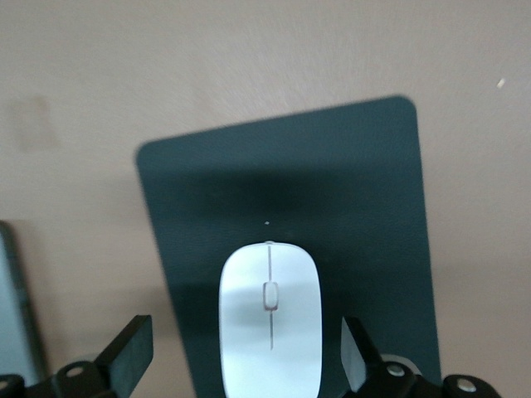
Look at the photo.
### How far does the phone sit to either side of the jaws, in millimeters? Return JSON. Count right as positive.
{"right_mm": -139}

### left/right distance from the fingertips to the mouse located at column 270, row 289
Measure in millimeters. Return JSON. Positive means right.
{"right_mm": 11}

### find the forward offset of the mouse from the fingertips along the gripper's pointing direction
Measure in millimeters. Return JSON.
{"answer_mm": 18}

